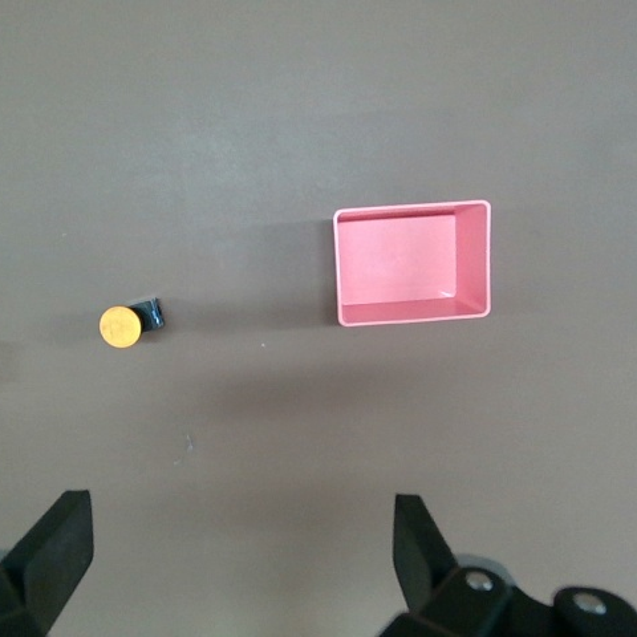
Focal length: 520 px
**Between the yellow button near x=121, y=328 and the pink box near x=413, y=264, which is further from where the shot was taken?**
The pink box.

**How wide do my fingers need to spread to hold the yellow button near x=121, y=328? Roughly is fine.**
About 0.04 m.

